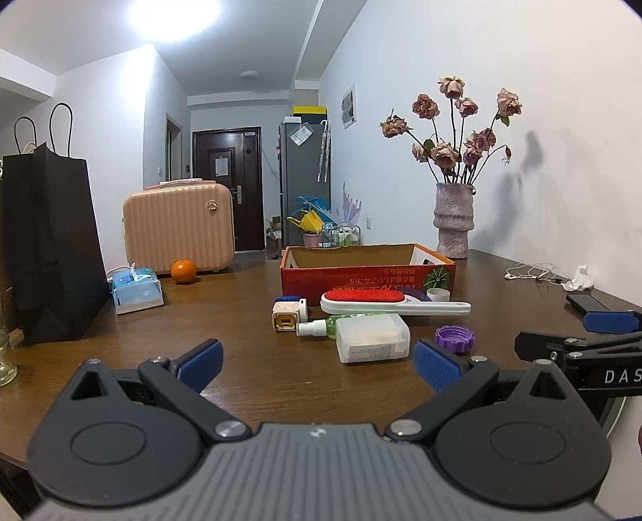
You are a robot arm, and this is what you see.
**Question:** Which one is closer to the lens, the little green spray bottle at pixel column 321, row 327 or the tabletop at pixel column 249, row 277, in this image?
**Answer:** little green spray bottle

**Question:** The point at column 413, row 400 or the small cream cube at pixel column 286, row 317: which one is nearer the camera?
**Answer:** point at column 413, row 400

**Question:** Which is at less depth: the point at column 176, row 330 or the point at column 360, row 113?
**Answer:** point at column 176, row 330

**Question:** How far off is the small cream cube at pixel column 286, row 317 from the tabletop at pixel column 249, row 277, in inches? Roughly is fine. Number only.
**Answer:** 13

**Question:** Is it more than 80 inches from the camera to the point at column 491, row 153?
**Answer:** no

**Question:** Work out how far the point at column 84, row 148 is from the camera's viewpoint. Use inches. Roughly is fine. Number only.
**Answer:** 86

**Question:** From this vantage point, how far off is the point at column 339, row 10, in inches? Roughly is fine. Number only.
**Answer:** 71

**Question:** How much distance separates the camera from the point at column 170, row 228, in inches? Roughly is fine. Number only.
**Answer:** 28

